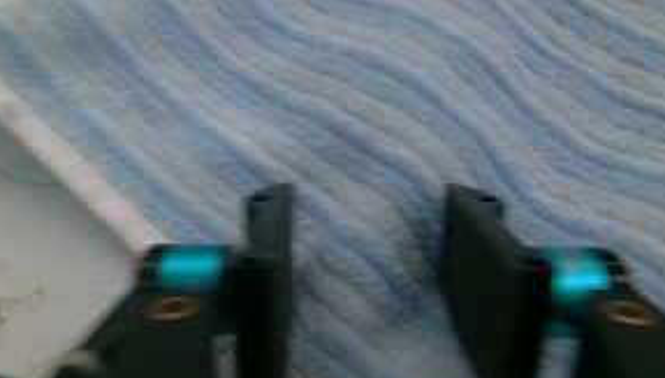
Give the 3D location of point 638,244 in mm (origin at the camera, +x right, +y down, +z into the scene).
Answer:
(61, 11, 101)

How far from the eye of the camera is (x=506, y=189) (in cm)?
11.5

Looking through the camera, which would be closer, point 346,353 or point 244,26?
point 346,353

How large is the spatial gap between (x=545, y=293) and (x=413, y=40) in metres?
0.100

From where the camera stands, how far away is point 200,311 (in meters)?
0.065

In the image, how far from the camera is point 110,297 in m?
0.112

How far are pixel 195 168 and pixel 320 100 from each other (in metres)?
0.038

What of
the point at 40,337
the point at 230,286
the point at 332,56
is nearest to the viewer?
the point at 230,286

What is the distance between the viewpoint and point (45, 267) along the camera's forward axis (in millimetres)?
117

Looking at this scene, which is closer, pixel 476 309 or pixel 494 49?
pixel 476 309

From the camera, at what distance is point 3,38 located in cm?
11.0

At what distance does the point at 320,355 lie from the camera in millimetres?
88

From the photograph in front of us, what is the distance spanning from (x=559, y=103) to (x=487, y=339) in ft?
0.275

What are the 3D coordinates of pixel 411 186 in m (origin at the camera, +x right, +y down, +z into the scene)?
(0.017, 0.000, 0.113)

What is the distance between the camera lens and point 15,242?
0.121 m

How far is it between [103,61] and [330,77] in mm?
58

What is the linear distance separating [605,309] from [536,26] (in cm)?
12.0

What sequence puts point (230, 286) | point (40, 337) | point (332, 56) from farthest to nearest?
point (332, 56), point (40, 337), point (230, 286)

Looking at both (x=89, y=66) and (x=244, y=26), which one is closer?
(x=89, y=66)

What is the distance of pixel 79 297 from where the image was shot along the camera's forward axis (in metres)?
0.113

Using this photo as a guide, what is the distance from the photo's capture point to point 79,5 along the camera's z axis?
122 millimetres

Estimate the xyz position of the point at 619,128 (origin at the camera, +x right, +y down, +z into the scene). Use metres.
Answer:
(0.074, -0.015, 0.131)

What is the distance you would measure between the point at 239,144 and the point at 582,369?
82 millimetres
